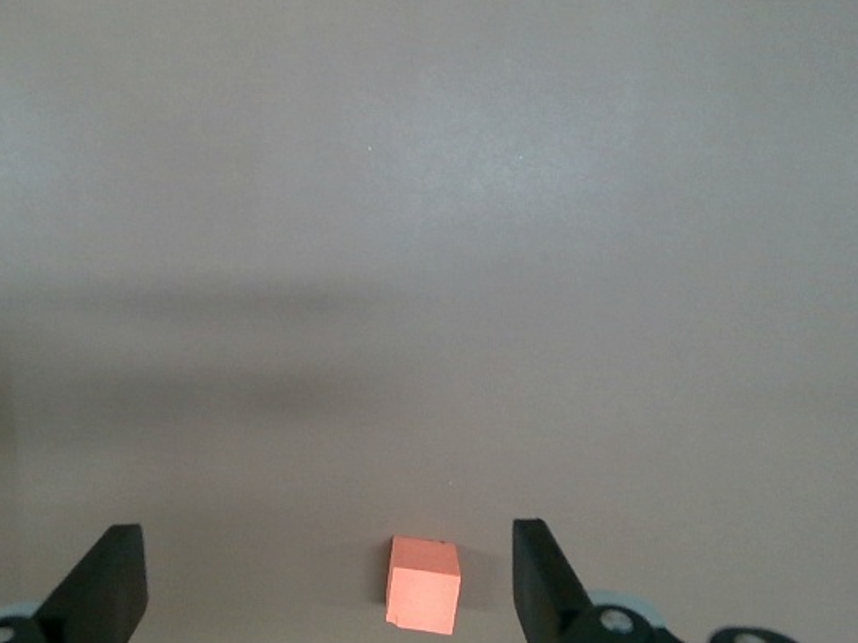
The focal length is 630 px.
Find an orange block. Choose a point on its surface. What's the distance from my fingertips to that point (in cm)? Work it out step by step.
Where the fingertips would meet: pixel (331, 529), depth ≈ 16.4 cm
Orange block: pixel (424, 582), depth ≈ 56.5 cm
Ahead = object depth - fingertip depth = 56.5 - 16.4 = 40.1 cm
Right of the fingertips ≈ 5.8 cm
Down from the fingertips ≈ 19.5 cm
Straight-line distance = √(ahead² + right² + down²) = √(40.1² + 5.8² + 19.5²) = 45.0 cm
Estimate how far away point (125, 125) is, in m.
0.567
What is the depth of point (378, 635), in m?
0.634
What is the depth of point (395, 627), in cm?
63.2
